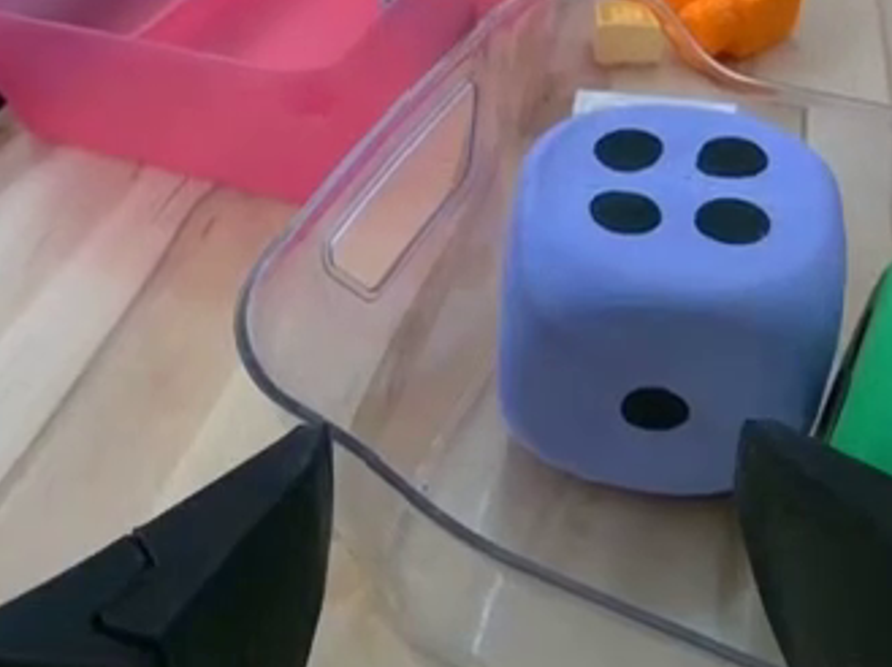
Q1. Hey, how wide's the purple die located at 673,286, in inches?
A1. 3.0 in

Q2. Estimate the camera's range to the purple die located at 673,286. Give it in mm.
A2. 195 mm

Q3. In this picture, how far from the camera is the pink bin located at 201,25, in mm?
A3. 463 mm

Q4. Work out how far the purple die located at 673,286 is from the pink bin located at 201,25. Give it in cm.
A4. 35.5 cm

